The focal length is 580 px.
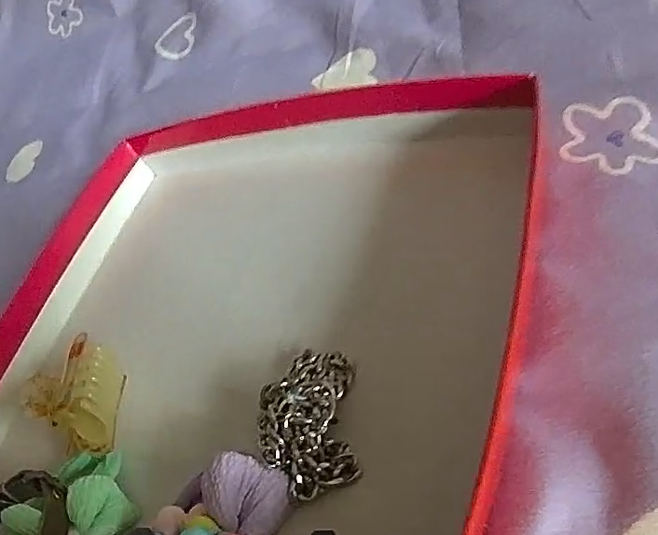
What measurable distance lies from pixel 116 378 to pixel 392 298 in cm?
10.5

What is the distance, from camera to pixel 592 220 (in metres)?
0.176

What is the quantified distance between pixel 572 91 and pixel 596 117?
1.9 cm

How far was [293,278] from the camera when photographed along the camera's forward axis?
0.687 ft

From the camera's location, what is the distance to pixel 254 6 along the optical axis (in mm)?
343

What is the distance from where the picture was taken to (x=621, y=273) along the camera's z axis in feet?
0.520

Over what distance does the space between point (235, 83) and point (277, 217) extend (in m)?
0.126

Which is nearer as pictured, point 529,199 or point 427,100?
point 529,199

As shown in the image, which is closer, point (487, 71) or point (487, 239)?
point (487, 239)

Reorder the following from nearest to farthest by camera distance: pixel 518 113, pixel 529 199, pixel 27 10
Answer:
pixel 529 199 < pixel 518 113 < pixel 27 10

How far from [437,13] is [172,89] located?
0.547 feet

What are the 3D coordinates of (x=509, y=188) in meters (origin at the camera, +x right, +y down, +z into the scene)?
(0.064, -0.030, 0.196)

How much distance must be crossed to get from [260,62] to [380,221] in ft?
0.530

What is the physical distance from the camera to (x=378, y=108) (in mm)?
234

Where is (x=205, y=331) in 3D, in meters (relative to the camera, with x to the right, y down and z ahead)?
(-0.046, 0.023, 0.209)

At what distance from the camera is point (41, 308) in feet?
0.792

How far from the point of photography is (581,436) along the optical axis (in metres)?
0.132

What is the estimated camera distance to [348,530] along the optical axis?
13.7 cm

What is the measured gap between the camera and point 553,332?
0.508ft

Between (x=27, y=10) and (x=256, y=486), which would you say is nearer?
(x=256, y=486)

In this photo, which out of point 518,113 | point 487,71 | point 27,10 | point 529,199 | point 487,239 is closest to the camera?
point 529,199

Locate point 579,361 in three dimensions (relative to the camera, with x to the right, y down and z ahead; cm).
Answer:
(6.9, 2.2, 14.6)

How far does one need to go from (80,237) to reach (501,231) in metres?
0.194
